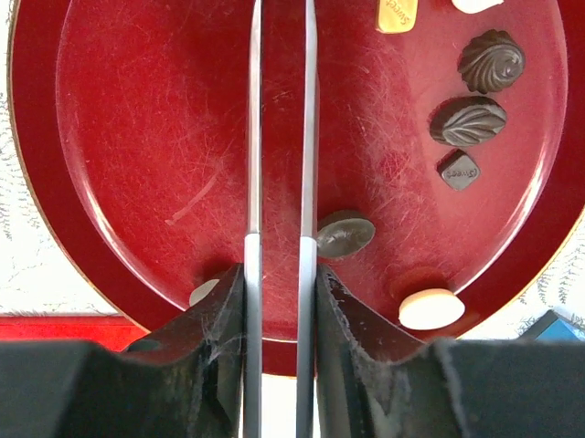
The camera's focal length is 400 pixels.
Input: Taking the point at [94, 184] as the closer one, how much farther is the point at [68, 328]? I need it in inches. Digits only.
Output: 1.8
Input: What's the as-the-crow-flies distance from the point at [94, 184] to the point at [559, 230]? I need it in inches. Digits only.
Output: 10.6
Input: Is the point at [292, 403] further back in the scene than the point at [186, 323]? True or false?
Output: true
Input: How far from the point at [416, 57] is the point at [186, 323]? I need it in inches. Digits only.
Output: 7.1
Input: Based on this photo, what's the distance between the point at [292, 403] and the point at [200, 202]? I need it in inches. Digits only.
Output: 7.3
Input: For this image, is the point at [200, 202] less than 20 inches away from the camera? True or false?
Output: true
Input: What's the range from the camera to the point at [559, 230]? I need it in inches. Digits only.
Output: 8.7
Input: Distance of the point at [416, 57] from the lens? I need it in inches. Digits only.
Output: 8.0
